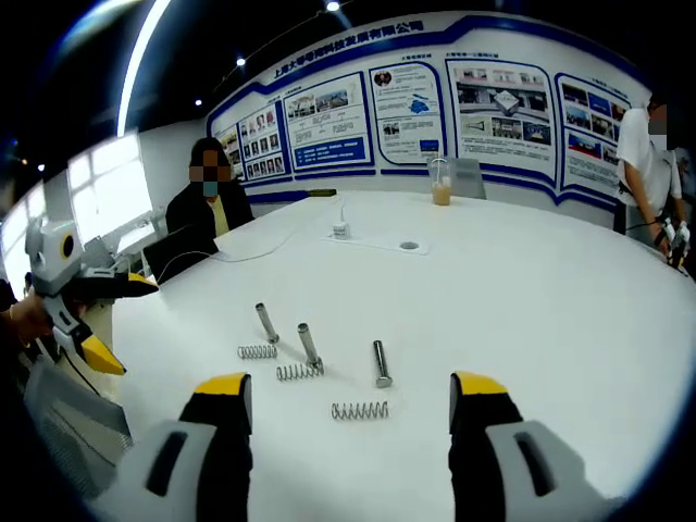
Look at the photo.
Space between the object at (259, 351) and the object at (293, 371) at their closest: 21 mm
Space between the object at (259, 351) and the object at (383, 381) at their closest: 118 mm
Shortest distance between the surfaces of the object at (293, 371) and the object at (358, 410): 48 mm
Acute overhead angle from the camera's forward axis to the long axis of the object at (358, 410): 83 deg
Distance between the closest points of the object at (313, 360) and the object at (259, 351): 46 mm
